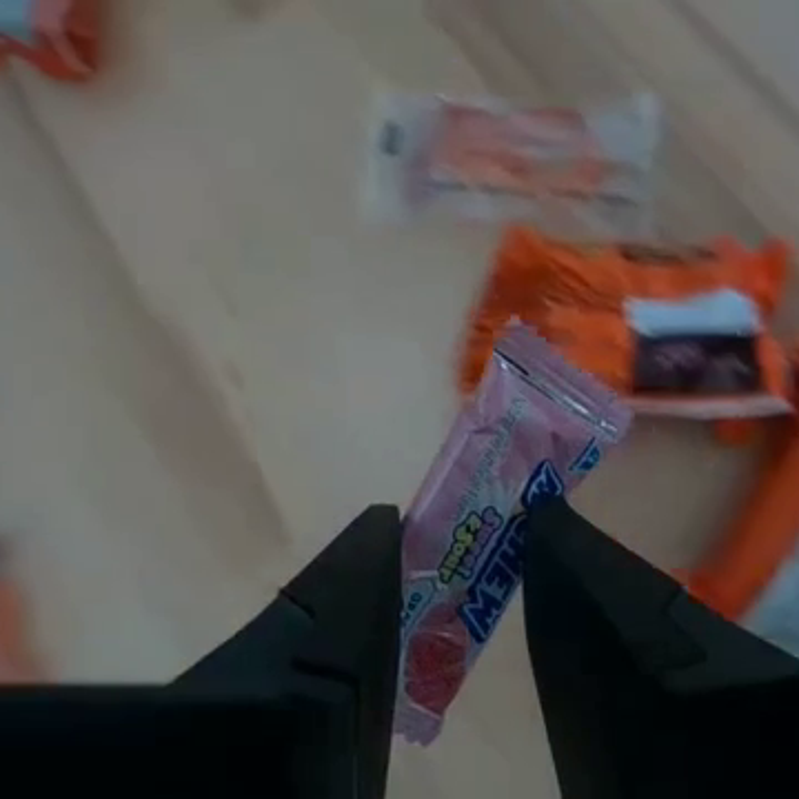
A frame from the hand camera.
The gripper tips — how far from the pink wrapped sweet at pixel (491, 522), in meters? 0.007 m, roughly.
